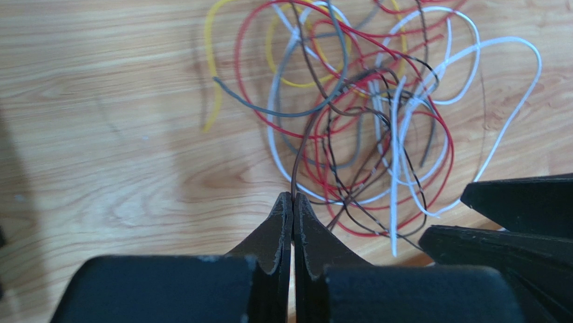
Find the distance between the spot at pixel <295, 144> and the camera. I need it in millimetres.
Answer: 198 mm
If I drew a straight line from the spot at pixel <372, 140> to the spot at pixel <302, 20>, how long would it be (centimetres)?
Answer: 9.3 cm
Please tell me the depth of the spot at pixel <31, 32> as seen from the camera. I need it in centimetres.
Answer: 15.0 cm
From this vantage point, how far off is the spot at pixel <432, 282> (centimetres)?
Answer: 3.1 cm
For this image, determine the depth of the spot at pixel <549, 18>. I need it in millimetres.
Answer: 264 mm
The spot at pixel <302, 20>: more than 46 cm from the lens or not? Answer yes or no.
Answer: no
